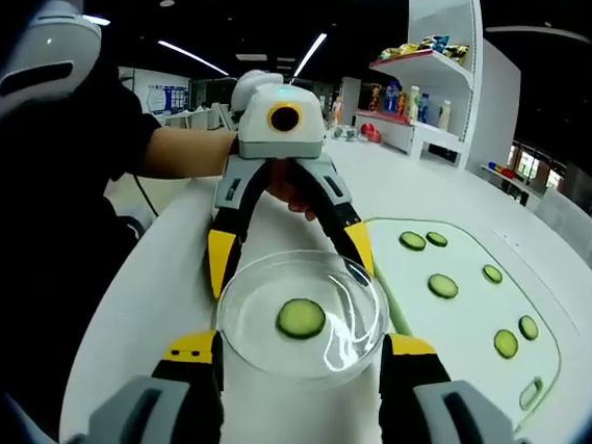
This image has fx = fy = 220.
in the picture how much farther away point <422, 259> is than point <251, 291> I'd say 52 mm.
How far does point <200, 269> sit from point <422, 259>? Approximately 220 mm.
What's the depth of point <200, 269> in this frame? 177 mm or so.
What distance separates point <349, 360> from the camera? It's 103 mm away.
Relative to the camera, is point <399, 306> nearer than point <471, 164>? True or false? True.
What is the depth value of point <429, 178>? Around 544 mm.
